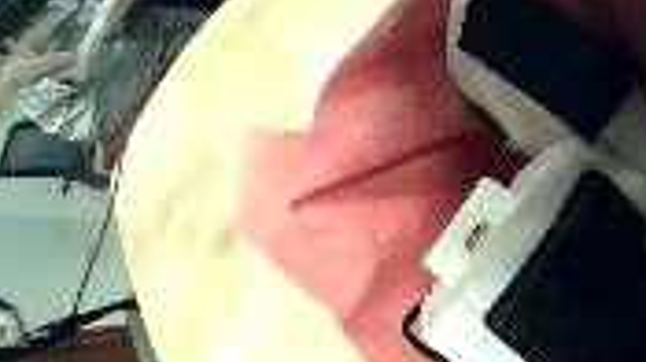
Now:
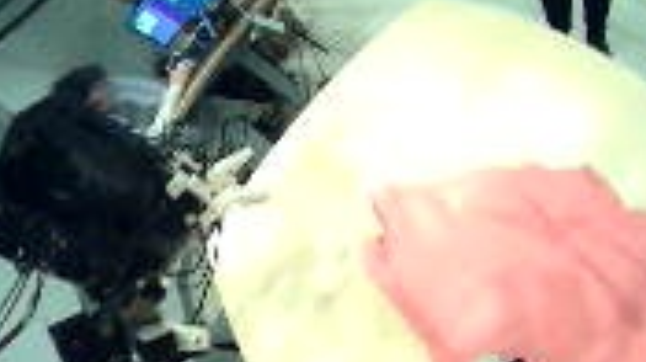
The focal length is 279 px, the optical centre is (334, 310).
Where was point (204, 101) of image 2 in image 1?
[144, 13]
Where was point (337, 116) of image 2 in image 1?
out of view
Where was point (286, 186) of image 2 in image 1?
[195, 78]
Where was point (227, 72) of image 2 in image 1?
out of view
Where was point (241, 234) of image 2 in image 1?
[142, 151]
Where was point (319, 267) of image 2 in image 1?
[221, 189]
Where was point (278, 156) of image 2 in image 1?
[194, 44]
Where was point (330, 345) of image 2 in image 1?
[234, 312]
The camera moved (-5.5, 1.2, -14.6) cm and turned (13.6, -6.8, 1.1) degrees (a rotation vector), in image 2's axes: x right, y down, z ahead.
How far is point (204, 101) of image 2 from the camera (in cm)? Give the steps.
In image 1: (144, 13)
Lens distortion: too large to triangulate
Estimated depth ≈ 101.7 cm
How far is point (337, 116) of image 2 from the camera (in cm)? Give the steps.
In image 1: out of view, so can't triangulate
Estimated depth ≈ 42.9 cm
